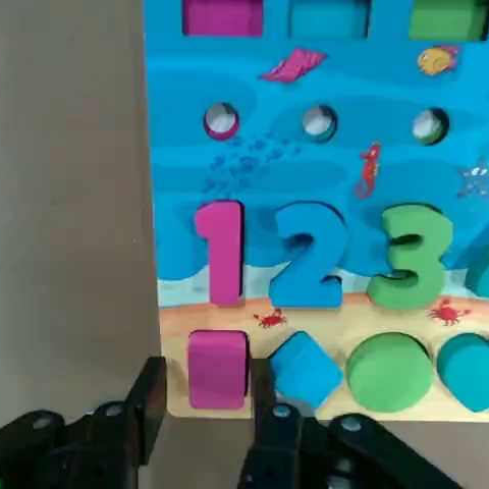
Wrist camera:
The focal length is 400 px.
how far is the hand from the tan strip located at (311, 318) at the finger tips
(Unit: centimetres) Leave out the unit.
4.6

